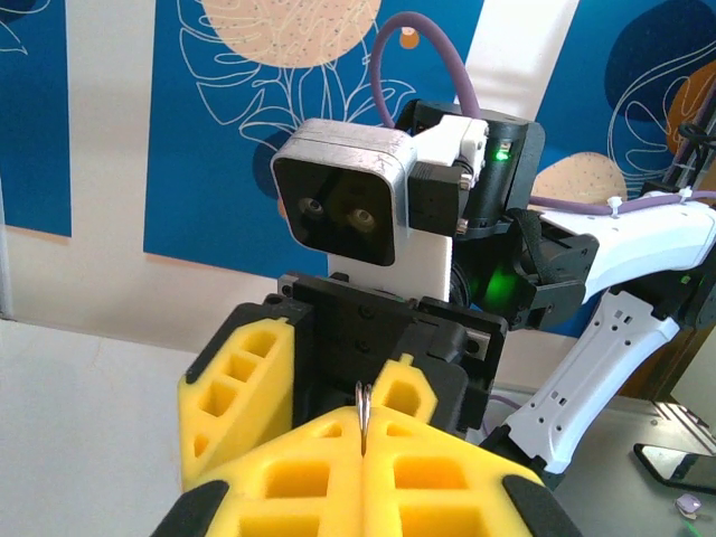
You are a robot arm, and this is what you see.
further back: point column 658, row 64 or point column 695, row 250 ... point column 658, row 64
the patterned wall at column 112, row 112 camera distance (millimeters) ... 614
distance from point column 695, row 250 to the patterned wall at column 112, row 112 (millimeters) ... 708
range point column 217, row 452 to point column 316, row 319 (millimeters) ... 67
